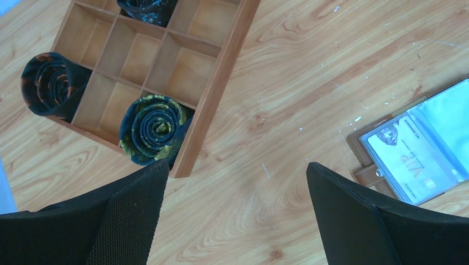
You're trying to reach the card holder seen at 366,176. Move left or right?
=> Right
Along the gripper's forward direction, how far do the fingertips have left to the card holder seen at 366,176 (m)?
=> Roughly 0.06 m
